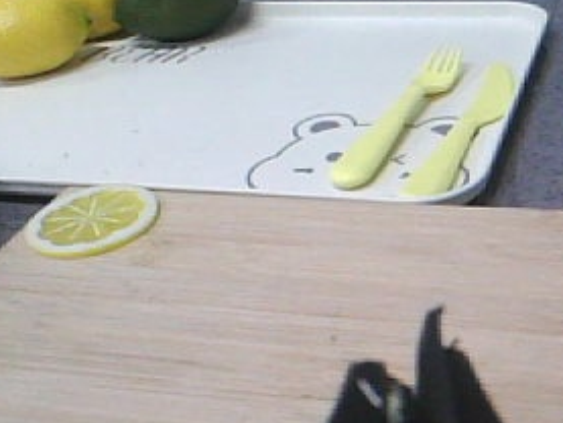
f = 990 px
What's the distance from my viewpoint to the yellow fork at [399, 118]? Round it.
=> ~20in.
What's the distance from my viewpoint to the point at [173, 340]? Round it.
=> ~15in.
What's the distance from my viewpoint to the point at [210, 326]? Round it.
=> ~15in.
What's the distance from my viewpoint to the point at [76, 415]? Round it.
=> ~14in.
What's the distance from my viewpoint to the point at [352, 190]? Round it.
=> ~19in.
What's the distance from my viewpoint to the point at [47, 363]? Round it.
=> ~15in.
